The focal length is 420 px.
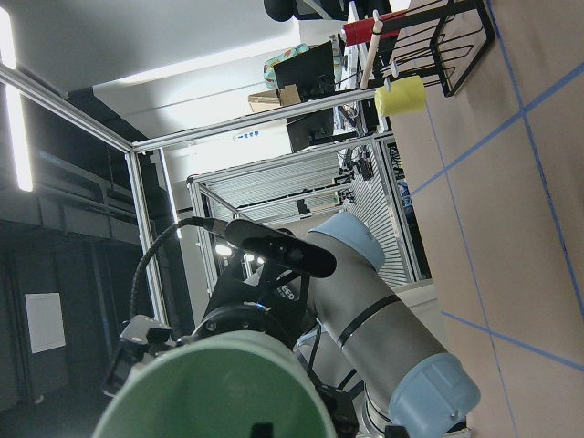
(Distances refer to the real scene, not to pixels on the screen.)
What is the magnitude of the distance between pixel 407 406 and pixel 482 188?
0.624 meters

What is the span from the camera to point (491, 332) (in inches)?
39.72

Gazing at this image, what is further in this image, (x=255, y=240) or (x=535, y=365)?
(x=535, y=365)

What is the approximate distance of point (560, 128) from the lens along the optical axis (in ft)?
1.878

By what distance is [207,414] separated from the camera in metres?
0.240

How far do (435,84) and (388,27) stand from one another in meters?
0.254

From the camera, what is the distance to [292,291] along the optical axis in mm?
358

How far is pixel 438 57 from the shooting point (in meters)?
0.913

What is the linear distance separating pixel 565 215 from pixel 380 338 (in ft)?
1.314

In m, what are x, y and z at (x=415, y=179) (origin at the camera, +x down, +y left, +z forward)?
(-0.123, -0.397, 1.355)

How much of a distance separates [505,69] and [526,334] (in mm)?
503

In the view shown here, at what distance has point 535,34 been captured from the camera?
0.578 m

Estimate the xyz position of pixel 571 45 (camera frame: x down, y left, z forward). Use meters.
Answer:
(-0.211, -0.343, 0.513)

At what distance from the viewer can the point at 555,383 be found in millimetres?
753

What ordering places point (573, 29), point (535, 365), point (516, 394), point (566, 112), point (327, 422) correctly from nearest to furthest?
point (327, 422) → point (573, 29) → point (566, 112) → point (535, 365) → point (516, 394)

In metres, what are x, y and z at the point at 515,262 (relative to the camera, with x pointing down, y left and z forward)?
(0.086, -0.426, 0.804)

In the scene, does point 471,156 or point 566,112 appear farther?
point 471,156

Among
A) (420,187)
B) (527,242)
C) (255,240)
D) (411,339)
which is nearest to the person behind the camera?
(255,240)

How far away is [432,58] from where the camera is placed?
0.983 metres

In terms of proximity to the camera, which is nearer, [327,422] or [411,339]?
[327,422]

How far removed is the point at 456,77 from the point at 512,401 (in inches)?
29.45

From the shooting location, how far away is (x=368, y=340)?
39.3cm

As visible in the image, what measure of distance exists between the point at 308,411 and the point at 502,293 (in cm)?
79.2
